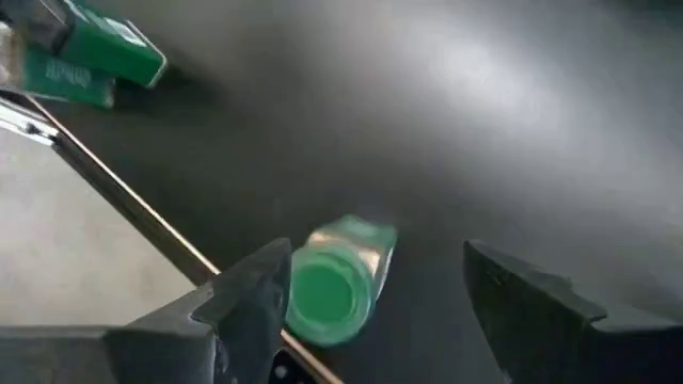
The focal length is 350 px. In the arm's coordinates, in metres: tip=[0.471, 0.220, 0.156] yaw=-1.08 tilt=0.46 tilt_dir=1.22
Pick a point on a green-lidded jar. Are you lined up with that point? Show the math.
Green-lidded jar: pixel (343, 260)
Spot straight below the gripper: (425, 213)
Error right in the picture ≈ -0.027 m
Error up in the picture ≈ -0.014 m
Picture right, in the arm's axes = (cos(yaw), sin(yaw)) = (cos(-1.08), sin(-1.08)) = (0.471, -0.882)
Picture up, in the arm's axes = (-sin(yaw), cos(yaw)) = (0.882, 0.471)
Move = error right * picture right + error up * picture up = -0.027 * (0.471, -0.882) + (-0.014) * (0.882, 0.471) = (-0.025, 0.017) m
New position = tip + move = (0.471, 0.220) + (-0.025, 0.017) = (0.446, 0.237) m
Distance to move = sqrt((-0.025)^2 + 0.017^2) = 0.030 m
Lined up (within 0.02 m)? 0.030 >= 0.02, so no
